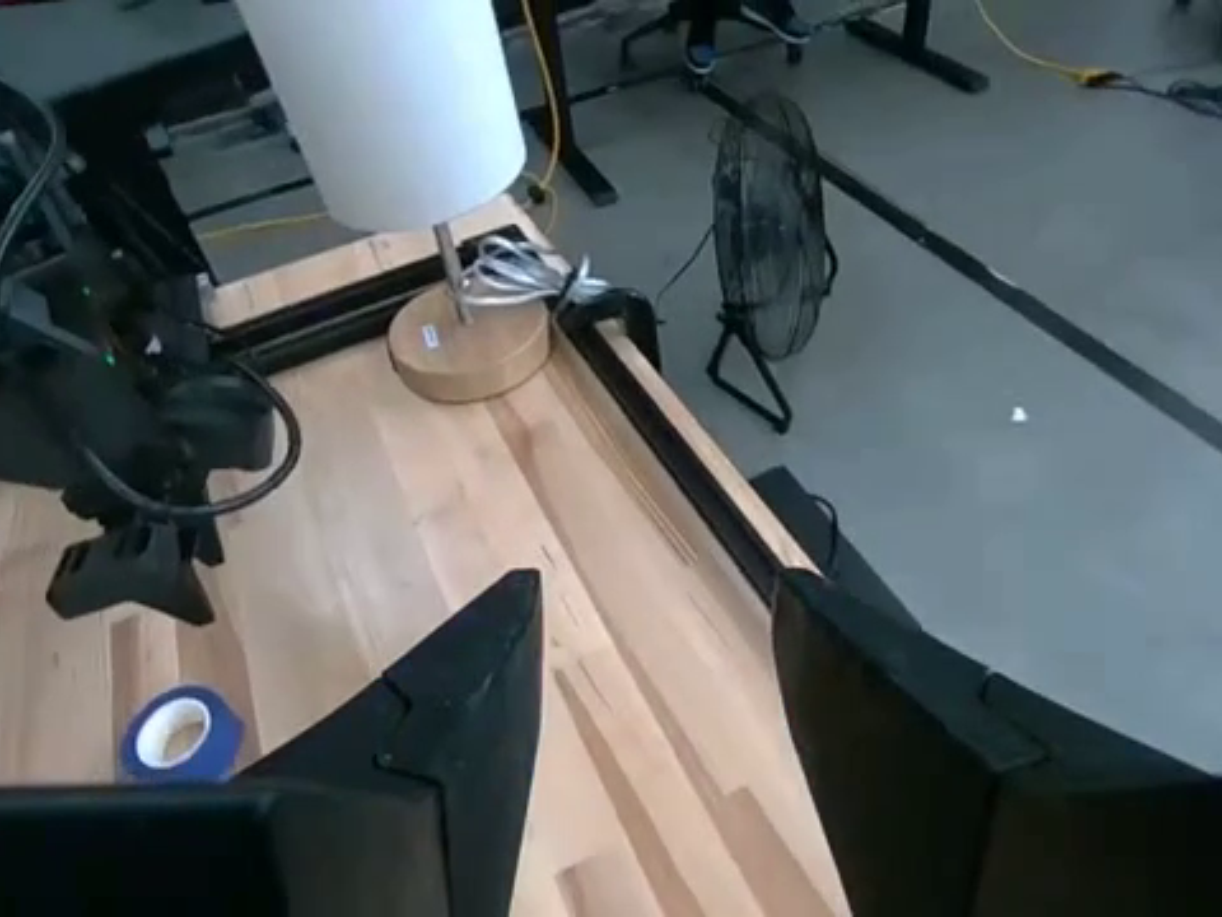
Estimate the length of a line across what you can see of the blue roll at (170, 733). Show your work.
Physical size ≈ 6.8 cm
Edges: (125, 735), (242, 732)
Size in pixels = √((242 − 125)² + (735 − 732)²) = 117 px
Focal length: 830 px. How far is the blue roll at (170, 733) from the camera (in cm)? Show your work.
Distance from the camera = focal length × physical size ÷ size in pixels = 830 × 6.8 ÷ 117 = 48.2 cm
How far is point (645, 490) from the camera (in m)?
0.61
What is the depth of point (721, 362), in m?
1.95
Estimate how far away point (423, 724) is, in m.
0.07
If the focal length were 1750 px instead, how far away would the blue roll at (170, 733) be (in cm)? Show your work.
Distance from the camera = focal length × physical size ÷ size in pixels = 1750 × 6.8 ÷ 117 = 101.7 cm
